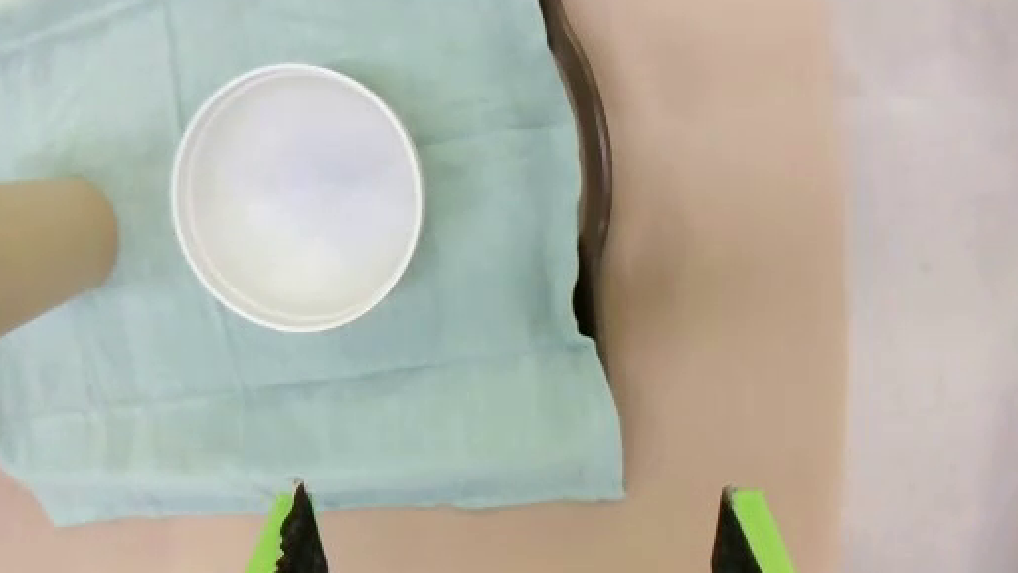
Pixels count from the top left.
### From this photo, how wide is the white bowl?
0.114 m

